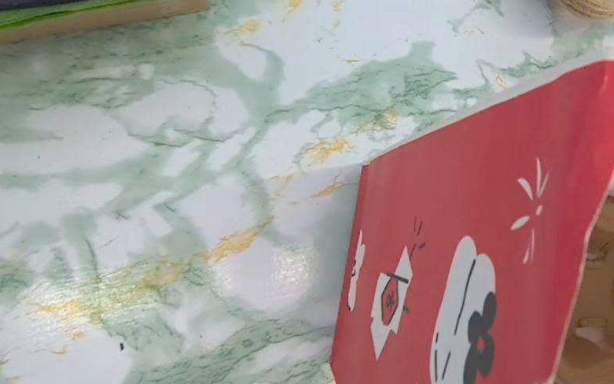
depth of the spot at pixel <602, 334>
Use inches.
Its depth is about 13.2 inches.
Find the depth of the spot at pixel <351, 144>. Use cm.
The camera is 34.3 centimetres from the spot at pixel <351, 144>.
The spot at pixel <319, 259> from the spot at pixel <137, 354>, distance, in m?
Approximately 0.093 metres.
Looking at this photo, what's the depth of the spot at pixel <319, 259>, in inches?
About 13.2 inches.
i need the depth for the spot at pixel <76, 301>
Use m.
The depth is 0.326 metres.
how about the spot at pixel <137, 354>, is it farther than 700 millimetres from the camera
No.
